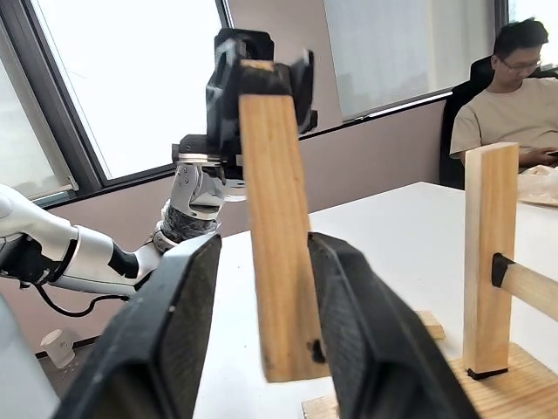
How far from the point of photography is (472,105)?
47.04 inches

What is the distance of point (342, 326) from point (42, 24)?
189.0cm

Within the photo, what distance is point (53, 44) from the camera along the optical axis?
1.280 m

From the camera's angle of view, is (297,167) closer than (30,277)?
Yes

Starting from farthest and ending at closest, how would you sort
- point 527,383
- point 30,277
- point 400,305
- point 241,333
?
point 241,333 > point 30,277 > point 527,383 > point 400,305

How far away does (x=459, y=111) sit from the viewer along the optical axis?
1.242 m

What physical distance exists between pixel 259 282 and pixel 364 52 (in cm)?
167.6

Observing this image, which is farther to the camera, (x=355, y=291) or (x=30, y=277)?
(x=30, y=277)

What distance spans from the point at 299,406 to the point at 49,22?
1.894 m

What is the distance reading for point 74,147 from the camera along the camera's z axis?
139.6cm

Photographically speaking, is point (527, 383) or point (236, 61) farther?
point (527, 383)

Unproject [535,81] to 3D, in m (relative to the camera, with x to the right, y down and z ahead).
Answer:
(1.097, -0.594, 1.078)

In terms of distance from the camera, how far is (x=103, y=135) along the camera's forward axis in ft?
4.722

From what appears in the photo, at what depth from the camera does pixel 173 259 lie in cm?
7.4

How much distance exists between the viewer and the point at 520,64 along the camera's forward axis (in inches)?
40.58

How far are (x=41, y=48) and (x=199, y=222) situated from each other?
160.7 cm

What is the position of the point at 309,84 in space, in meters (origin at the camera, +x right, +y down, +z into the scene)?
(0.022, -0.080, 0.152)

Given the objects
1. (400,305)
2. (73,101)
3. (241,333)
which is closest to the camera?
(400,305)

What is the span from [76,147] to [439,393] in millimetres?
1773

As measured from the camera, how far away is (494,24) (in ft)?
4.574

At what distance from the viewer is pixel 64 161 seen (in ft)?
4.639

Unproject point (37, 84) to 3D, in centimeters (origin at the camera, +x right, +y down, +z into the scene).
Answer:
(-115.8, -69.4, 128.8)

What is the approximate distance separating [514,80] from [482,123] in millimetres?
188
